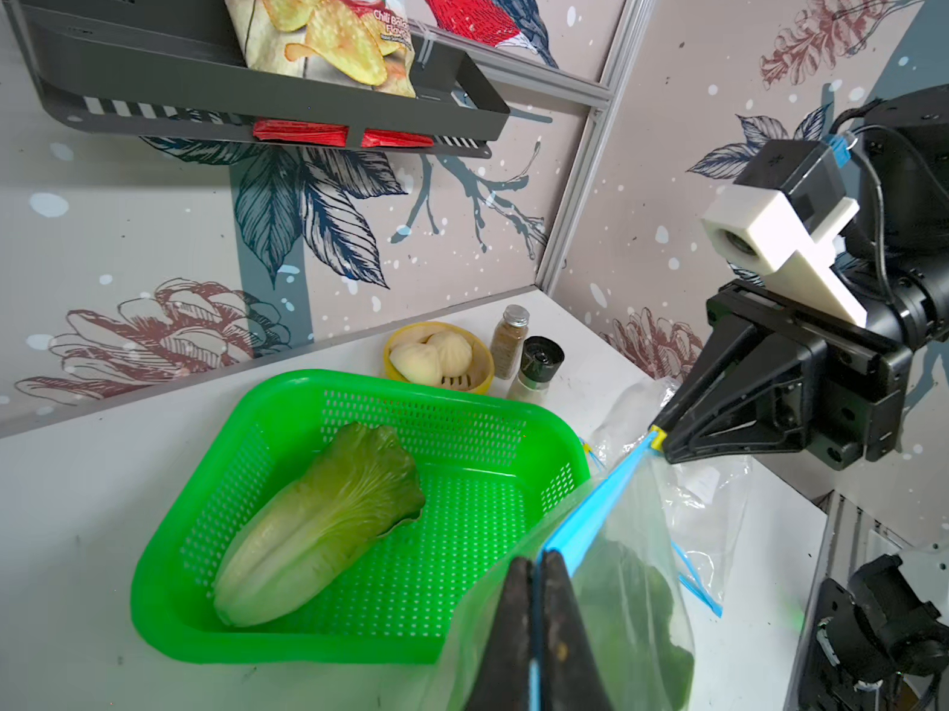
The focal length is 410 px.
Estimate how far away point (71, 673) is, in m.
0.303
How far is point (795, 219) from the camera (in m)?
0.168
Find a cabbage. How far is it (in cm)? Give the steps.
Pixel: (356, 493)
Endpoints: (281, 490), (343, 570)
Size in pixels = √((343 - 281)² + (570 - 490)²) = 101 px
True size ≈ 8.6 cm
Distance = focal length × true size / size in pixels = 410 × 8.6 / 101 = 34.9 cm
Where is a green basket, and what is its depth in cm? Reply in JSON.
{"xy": [496, 452], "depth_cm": 53.9}
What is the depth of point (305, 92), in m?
0.331
